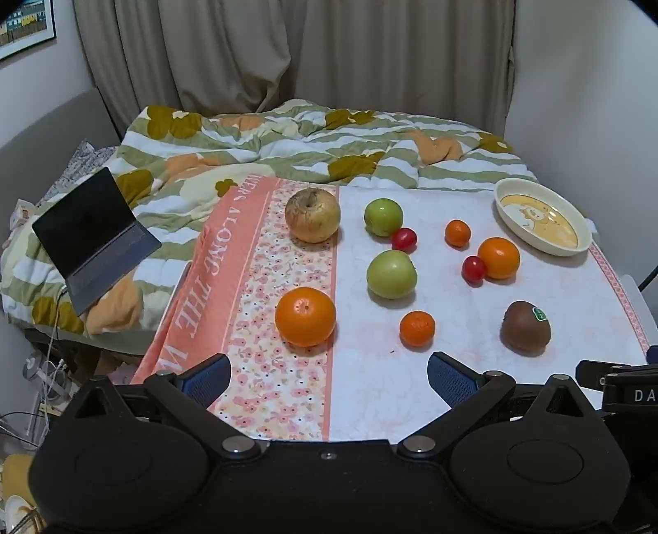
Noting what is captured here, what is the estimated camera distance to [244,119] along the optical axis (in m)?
1.073

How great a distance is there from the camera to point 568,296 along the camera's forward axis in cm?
33.7

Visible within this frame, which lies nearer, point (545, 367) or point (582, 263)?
point (545, 367)

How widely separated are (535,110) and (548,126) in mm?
119

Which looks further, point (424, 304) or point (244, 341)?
point (424, 304)

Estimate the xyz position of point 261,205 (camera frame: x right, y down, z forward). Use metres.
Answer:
(-0.105, -0.127, 0.463)

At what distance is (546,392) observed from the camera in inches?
2.91

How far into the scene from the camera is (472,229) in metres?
0.427

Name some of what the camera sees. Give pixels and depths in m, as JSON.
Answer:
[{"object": "yellowish apple", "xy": [313, 215], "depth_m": 0.365}, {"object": "large orange", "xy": [305, 316], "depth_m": 0.280}, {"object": "open laptop", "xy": [95, 242], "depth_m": 0.698}]

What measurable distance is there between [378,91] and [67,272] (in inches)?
60.24

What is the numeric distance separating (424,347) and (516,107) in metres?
1.467

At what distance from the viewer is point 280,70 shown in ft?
3.603

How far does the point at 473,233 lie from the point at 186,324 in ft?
1.318

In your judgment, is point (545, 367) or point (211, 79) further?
point (211, 79)

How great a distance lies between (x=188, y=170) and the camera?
0.868 metres

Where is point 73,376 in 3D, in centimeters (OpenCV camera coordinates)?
(-83.4, 29.2, 71.0)

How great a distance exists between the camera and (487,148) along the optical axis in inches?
40.46

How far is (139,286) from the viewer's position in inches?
24.23
